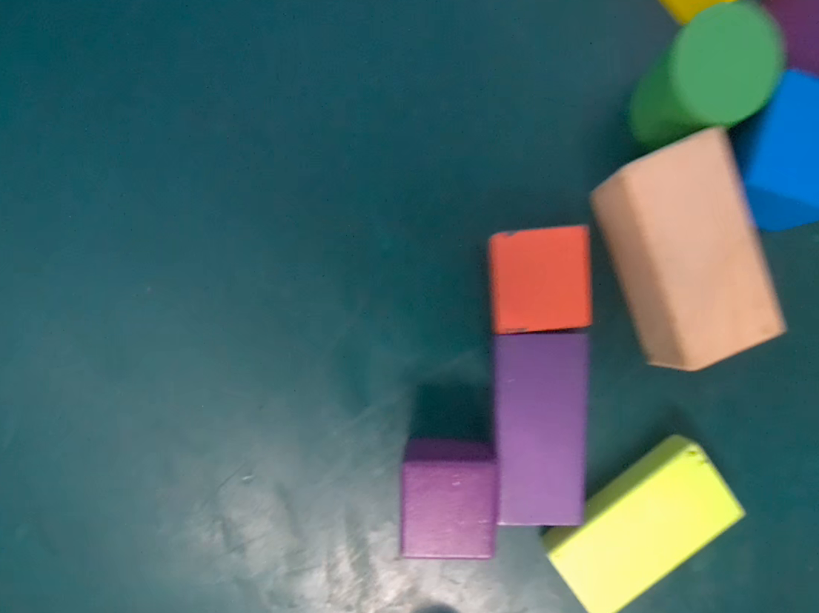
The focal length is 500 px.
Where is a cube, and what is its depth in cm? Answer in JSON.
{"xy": [670, 505], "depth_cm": 16.5}
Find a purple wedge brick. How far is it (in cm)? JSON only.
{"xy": [541, 363], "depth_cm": 16.1}
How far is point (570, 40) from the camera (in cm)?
16.5
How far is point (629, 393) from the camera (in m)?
0.18
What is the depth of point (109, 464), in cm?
18.1
